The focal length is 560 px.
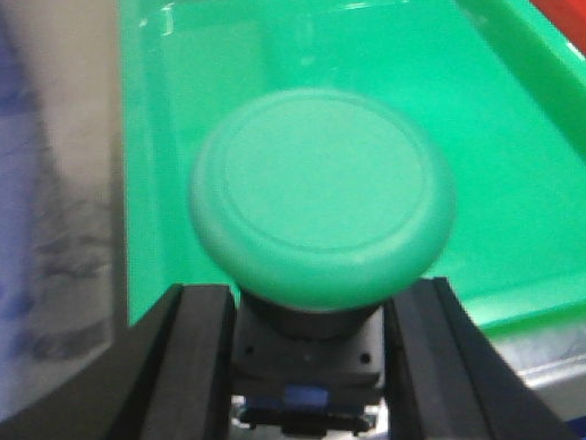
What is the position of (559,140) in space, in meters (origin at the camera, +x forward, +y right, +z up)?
(0.314, 0.152, 0.046)

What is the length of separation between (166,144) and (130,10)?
0.387 feet

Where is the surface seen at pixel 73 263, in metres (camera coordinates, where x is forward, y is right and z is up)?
(0.273, -0.105, -0.021)

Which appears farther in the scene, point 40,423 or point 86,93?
point 86,93

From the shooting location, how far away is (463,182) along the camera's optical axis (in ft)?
0.979

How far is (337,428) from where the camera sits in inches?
4.19

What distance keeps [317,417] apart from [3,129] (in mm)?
301

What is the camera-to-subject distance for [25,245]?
280 millimetres

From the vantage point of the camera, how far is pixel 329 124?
8.3cm

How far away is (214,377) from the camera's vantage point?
0.091 m

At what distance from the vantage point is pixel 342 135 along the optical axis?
0.082 m

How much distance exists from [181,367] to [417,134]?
5.3 cm

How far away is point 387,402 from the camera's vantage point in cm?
10.4

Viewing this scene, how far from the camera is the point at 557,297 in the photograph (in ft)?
0.738

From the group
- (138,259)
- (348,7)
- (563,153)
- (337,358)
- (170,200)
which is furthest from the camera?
(348,7)

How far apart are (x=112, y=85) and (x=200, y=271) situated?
0.161 metres

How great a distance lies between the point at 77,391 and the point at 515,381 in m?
0.062

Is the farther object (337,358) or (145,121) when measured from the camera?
(145,121)

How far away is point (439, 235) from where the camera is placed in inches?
2.93

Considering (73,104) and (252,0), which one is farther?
(252,0)

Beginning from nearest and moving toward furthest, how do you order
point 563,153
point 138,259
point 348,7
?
point 138,259 → point 563,153 → point 348,7

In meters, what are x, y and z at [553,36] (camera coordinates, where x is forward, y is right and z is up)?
(0.328, 0.157, 0.111)

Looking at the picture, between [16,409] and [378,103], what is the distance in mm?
208
